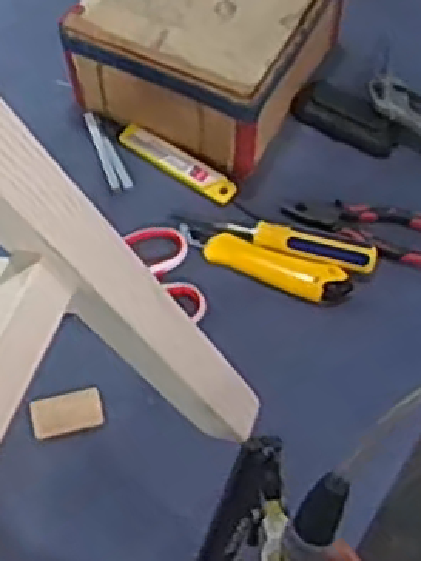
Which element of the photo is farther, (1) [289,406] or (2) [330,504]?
(1) [289,406]

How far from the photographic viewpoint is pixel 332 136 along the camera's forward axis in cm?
94.7

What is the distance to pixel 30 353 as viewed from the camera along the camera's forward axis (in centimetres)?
42.6

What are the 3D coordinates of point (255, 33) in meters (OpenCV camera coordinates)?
(0.044, -0.239, 0.865)

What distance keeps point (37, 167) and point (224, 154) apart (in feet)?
1.694

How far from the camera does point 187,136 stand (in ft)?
2.998

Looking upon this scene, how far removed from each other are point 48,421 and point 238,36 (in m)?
0.399

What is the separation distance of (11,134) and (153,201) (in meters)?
0.528

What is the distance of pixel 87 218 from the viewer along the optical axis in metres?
0.433

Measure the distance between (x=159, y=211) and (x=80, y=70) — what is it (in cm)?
16.5

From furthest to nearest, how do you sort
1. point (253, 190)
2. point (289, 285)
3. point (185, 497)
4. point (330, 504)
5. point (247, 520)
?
point (253, 190) > point (289, 285) > point (185, 497) > point (247, 520) > point (330, 504)

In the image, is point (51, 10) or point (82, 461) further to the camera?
point (51, 10)

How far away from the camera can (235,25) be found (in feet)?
2.863

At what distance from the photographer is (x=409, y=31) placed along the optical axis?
1.126 metres

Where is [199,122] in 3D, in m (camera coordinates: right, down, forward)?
(-0.010, -0.155, 0.882)

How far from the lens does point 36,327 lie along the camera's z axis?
1.399ft

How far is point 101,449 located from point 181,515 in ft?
0.286

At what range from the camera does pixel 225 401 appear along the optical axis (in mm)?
541

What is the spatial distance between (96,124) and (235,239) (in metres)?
0.200

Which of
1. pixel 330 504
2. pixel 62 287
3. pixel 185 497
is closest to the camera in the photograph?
pixel 62 287

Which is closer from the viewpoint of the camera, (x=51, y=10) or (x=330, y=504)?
(x=330, y=504)

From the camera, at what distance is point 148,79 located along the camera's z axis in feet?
2.795

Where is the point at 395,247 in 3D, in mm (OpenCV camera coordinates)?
(173, -33, 874)
